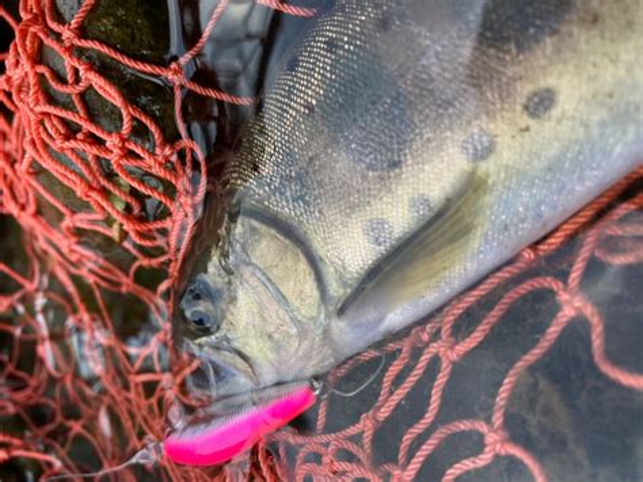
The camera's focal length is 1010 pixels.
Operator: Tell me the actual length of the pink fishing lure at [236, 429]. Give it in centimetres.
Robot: 5.3
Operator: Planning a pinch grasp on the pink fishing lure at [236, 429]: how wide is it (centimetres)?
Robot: 1.3
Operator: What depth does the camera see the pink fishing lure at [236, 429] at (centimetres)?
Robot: 33.6
